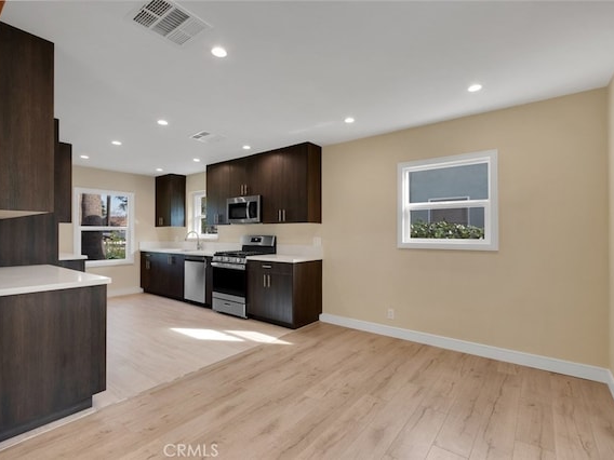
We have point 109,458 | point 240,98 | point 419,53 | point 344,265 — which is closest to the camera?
point 109,458

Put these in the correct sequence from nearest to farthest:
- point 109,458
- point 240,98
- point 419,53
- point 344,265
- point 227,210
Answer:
1. point 109,458
2. point 419,53
3. point 240,98
4. point 344,265
5. point 227,210

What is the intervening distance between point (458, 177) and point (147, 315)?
4676mm

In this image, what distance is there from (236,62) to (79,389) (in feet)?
8.38

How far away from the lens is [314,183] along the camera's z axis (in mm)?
4317

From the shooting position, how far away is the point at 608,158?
8.50ft

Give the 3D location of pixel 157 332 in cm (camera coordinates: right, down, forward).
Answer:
(-190, 130, 387)

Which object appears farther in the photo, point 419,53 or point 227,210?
point 227,210

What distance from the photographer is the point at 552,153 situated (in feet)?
9.28

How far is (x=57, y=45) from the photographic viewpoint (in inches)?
80.3

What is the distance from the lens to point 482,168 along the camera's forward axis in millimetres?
3273

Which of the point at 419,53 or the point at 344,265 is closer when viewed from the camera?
the point at 419,53

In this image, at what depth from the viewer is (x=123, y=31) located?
1.89 meters

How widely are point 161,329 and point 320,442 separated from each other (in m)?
2.87

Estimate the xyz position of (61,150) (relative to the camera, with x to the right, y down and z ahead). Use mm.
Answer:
(-2893, -934, 3583)

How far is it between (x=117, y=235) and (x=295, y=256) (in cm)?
400

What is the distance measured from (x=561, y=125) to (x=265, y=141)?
10.7ft

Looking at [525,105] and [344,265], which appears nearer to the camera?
[525,105]

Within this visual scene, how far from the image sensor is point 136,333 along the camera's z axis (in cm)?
381

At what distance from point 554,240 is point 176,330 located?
14.0 feet

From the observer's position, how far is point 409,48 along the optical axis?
206 cm

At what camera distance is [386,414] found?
2.17 meters

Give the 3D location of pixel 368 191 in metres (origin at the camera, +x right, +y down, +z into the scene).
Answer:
(0.80, -0.50, 4.00)
